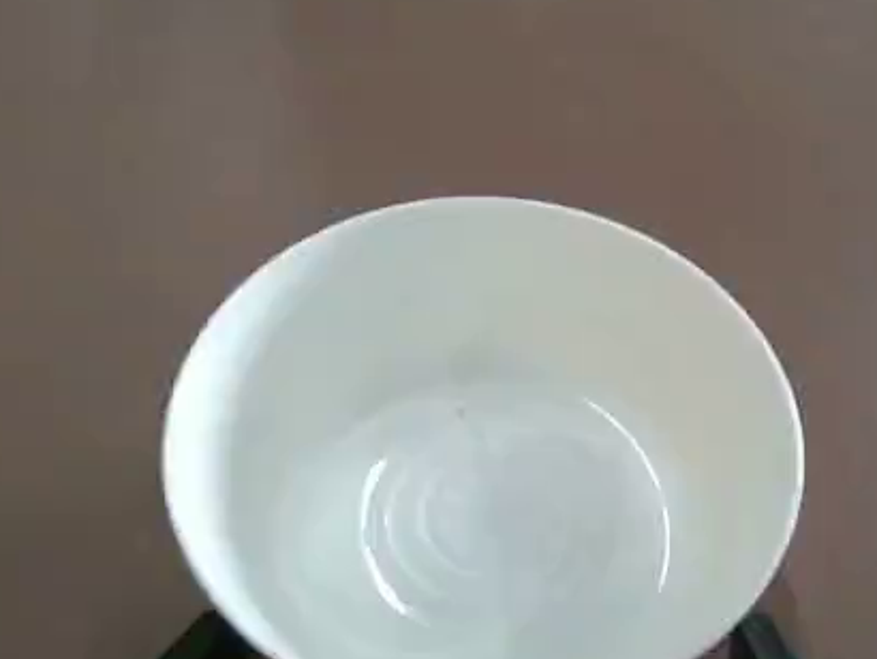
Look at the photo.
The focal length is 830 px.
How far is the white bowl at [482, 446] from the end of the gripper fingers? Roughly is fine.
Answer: 4 centimeters
